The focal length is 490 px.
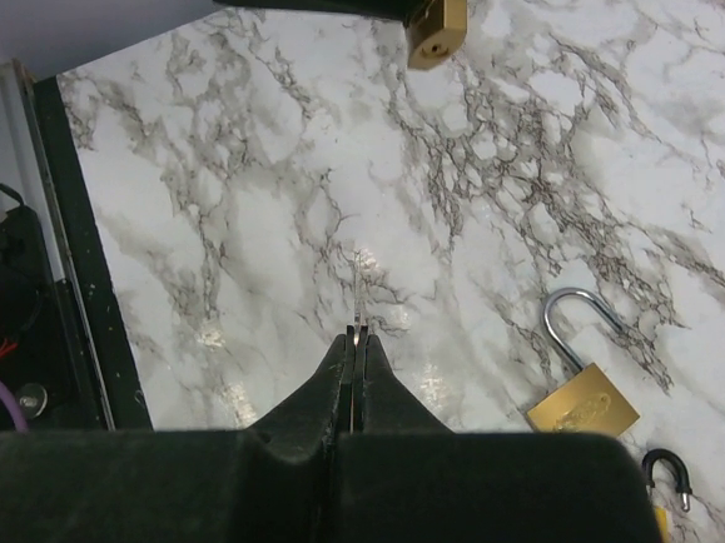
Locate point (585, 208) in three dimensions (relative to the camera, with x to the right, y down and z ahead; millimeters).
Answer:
(196, -55, 425)

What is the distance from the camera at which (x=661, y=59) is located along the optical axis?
47.4 centimetres

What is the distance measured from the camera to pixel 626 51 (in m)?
0.481

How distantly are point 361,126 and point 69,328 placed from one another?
1.047ft

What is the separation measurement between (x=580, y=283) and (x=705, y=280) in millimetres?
102

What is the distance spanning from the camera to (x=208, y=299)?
429mm

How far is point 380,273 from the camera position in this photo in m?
0.422

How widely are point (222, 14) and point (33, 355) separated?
39.9 cm

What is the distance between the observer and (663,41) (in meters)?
0.481

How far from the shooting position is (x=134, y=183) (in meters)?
0.480

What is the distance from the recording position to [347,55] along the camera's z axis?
1.679 ft

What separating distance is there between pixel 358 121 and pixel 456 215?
13.7 centimetres

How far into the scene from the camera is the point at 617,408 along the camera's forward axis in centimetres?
34.8

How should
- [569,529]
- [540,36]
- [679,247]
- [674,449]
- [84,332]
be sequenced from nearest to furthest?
[569,529] → [674,449] → [679,247] → [84,332] → [540,36]

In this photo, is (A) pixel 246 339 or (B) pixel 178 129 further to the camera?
(B) pixel 178 129

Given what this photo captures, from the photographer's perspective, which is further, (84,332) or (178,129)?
(178,129)

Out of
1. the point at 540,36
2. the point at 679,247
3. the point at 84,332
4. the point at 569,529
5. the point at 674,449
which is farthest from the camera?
the point at 540,36

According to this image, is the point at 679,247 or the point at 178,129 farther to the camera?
the point at 178,129

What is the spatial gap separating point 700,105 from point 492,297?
0.279 meters

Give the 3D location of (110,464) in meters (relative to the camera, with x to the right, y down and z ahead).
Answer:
(-0.017, 0.013, 0.033)

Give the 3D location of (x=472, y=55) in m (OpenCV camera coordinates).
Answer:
(0.112, -0.218, 0.496)

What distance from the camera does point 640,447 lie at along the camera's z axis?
35.1 centimetres

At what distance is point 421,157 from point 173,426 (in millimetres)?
316
